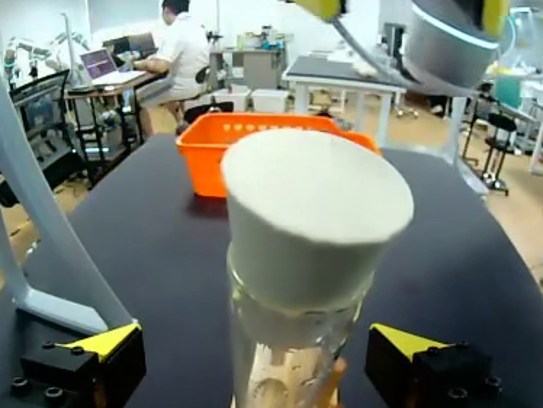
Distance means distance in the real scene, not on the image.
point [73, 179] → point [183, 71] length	1.2 metres
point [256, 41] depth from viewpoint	3.6 metres
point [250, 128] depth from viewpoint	0.5 metres
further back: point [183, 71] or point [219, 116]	point [183, 71]
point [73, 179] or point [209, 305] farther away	point [73, 179]
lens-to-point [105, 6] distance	4.3 metres
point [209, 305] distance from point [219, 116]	0.3 metres
